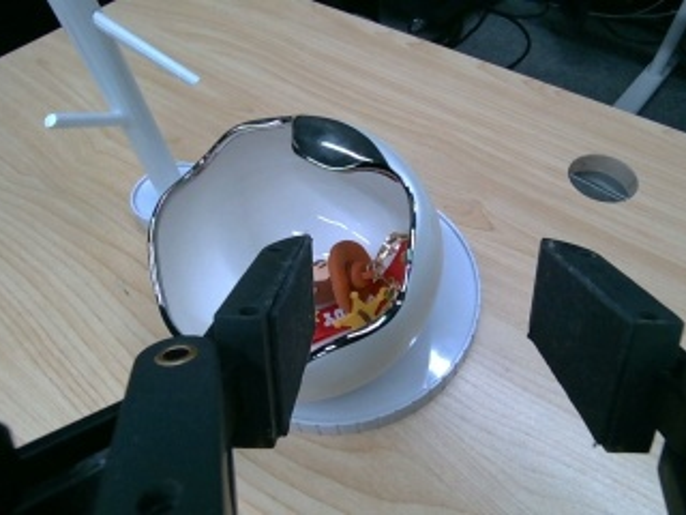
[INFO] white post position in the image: 108,65
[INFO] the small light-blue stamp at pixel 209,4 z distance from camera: No small light-blue stamp in this image
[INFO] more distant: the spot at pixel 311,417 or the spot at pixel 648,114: The spot at pixel 648,114
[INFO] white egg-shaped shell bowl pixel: 243,215
